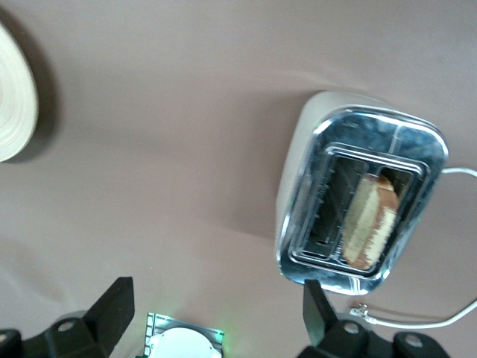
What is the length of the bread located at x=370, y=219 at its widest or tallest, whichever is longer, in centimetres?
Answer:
10.9
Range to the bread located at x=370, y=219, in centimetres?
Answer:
31.0
